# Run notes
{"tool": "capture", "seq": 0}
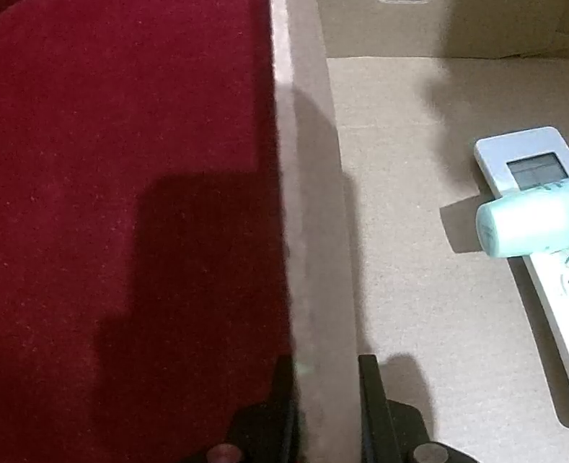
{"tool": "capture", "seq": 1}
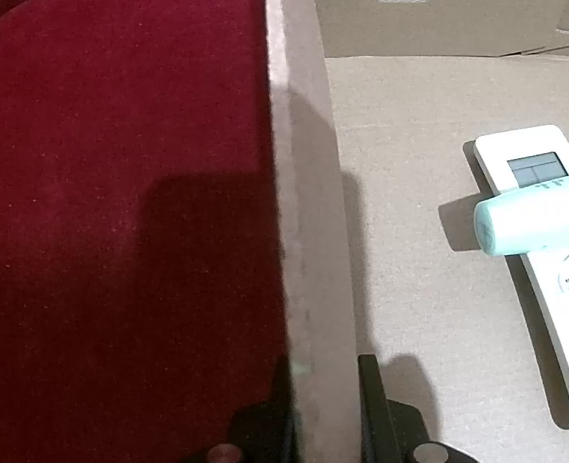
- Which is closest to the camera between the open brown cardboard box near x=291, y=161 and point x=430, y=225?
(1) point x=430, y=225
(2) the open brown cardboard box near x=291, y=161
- 2
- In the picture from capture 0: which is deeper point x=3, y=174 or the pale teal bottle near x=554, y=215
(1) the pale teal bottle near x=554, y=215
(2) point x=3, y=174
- 2
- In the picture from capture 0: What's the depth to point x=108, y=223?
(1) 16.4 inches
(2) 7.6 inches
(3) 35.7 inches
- 2
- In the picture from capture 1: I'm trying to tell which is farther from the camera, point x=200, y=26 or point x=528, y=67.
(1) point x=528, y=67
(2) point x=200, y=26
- 2
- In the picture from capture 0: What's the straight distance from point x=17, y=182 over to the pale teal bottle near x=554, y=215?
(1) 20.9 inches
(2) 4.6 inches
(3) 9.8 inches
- 3
